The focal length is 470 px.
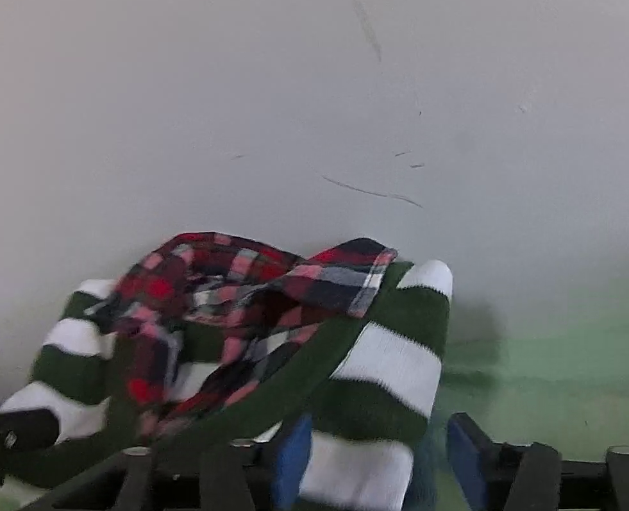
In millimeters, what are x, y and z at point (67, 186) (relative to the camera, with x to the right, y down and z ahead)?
(-218, -65, 378)

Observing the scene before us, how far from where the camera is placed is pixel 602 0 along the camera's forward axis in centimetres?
22.6

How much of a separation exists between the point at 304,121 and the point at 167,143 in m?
0.108

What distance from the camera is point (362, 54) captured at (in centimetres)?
28.2

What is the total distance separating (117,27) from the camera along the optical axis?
306mm

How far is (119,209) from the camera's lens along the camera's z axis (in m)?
0.376

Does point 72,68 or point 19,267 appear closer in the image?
point 72,68

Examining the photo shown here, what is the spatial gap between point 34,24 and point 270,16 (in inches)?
8.39

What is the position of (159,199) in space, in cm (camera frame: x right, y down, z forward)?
(-12.3, -4.5, 36.2)

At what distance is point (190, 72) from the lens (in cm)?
31.2

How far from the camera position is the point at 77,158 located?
0.364 m

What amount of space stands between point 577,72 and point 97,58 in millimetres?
339

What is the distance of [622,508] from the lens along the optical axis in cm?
5.6

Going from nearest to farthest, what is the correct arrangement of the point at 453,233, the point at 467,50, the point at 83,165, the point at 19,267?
the point at 467,50 < the point at 453,233 < the point at 83,165 < the point at 19,267

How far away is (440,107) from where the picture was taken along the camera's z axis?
286mm

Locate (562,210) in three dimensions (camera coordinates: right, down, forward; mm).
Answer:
(166, -34, 292)

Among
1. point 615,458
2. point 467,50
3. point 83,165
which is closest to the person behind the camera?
point 615,458

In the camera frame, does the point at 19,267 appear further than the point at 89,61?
Yes

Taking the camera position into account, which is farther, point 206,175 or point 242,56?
point 206,175

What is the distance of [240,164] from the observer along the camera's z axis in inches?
13.17

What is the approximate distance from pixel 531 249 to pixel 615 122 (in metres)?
0.108

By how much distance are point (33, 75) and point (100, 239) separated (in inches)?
6.33

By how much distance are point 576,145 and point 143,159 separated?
0.310 metres
